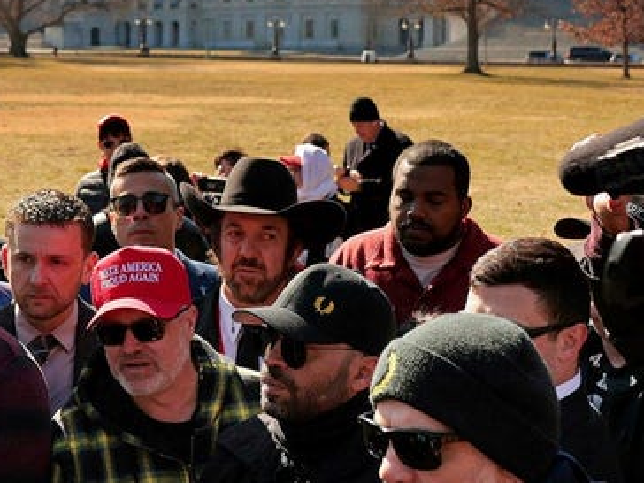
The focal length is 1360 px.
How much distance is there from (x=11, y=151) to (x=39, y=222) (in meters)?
23.8

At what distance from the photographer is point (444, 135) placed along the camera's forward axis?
3336 cm

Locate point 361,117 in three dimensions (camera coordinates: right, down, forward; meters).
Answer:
(0.38, -1.23, 13.73)

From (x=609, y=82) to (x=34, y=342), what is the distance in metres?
54.8

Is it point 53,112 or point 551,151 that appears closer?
point 551,151

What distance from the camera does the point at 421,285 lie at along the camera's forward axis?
6.71 m

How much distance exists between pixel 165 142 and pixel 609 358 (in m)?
25.8

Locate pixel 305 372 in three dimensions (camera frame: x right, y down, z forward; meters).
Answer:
(-0.05, 0.38, 3.94)

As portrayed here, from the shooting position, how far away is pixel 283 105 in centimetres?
4291

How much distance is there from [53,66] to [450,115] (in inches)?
1448

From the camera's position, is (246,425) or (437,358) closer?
(437,358)

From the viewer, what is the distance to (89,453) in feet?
13.4

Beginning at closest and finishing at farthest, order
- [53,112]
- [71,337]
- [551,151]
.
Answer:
1. [71,337]
2. [551,151]
3. [53,112]

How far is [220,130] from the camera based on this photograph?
33638 mm

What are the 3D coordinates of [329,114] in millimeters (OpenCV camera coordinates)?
(198, -3655, 39470)

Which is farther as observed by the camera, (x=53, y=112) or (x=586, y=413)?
(x=53, y=112)

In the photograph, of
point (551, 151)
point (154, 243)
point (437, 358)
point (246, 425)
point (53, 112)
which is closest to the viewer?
point (437, 358)

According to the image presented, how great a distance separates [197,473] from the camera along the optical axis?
4.10m

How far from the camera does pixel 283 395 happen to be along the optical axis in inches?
155

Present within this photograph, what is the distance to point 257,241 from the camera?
20.6 feet

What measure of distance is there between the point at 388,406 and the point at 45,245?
2565mm

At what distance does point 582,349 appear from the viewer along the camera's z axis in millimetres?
4868

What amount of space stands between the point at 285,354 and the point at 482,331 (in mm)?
1049
